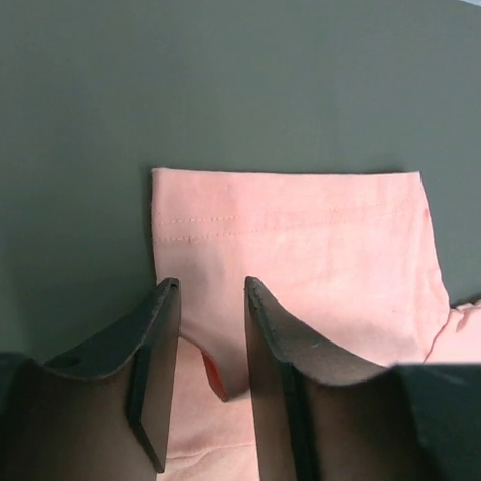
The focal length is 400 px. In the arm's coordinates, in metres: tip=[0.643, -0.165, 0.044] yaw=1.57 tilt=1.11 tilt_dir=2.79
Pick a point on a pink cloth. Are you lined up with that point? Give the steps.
Pink cloth: at (341, 247)
Where the gripper would land, going straight down: (200, 287)
Offset right in the picture ≈ 0.082 m
Offset up in the picture ≈ 0.019 m
Picture right, in the arm's axes = (cos(yaw), sin(yaw)) = (cos(1.57), sin(1.57)) = (0.001, 1.000)
Picture up, in the arm's axes = (-sin(yaw), cos(yaw)) = (-1.000, 0.001)
Move = offset right × picture right + offset up × picture up = 0.082 × (0.001, 1.000) + 0.019 × (-1.000, 0.001) = (-0.019, 0.082) m
Target = tip + move = (0.643, -0.165) + (-0.019, 0.082) = (0.624, -0.083) m
Length of the move = √((-0.019)² + 0.082²) = 0.084 m
Lined up (within 0.02 m)? 0.084 ≥ 0.02, so no
